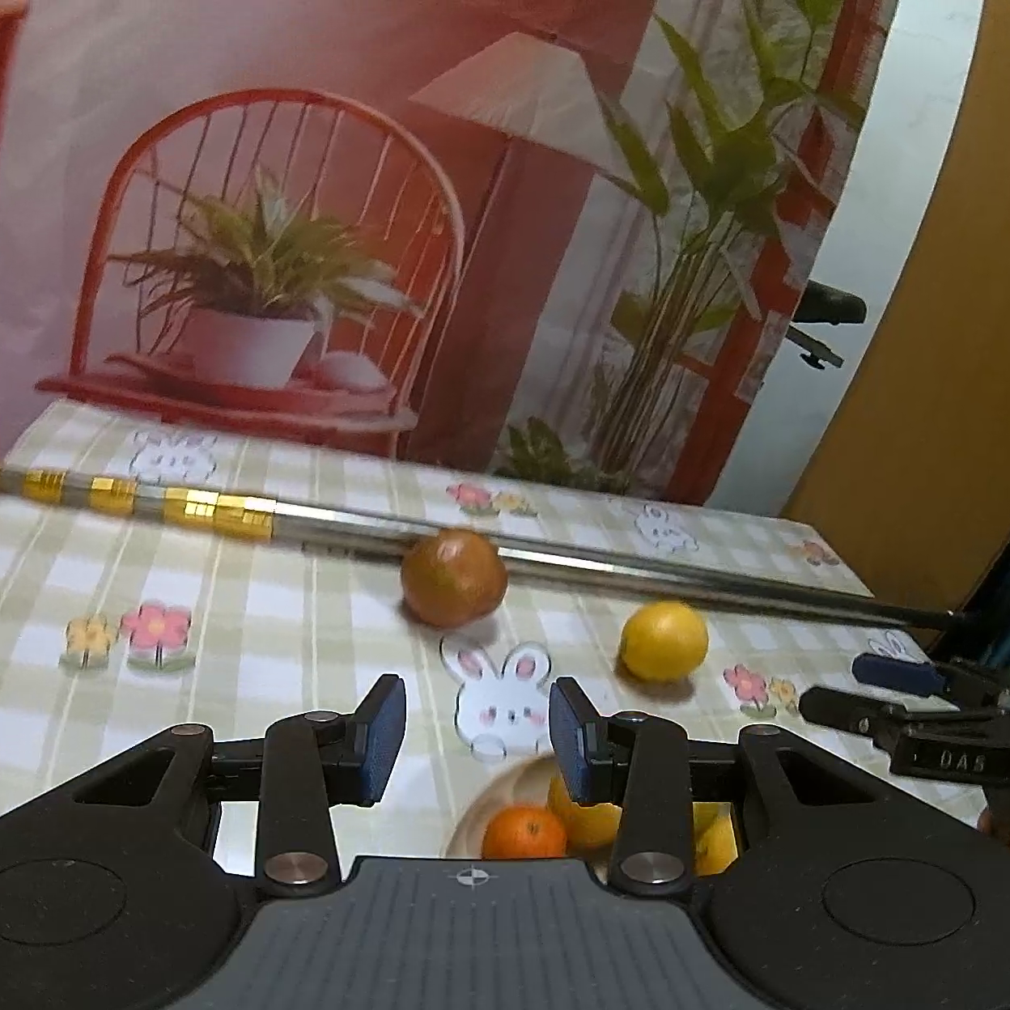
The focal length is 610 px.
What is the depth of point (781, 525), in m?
0.724
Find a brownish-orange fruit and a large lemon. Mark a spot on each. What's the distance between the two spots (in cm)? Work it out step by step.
Brownish-orange fruit: pixel (451, 575), depth: about 35.6 cm
Large lemon: pixel (667, 637), depth: about 37.7 cm
Offset across the image: about 14.5 cm
Depth offset = 37.7 - 35.6 = 2.1 cm
Total distance = sqrt(offset across the image^2 + depth offset^2) = sqrt(14.5^2 + 2.1^2) = 14.7 cm
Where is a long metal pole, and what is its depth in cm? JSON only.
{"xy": [248, 516], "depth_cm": 38.6}
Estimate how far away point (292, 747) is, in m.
0.089
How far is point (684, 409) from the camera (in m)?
0.821
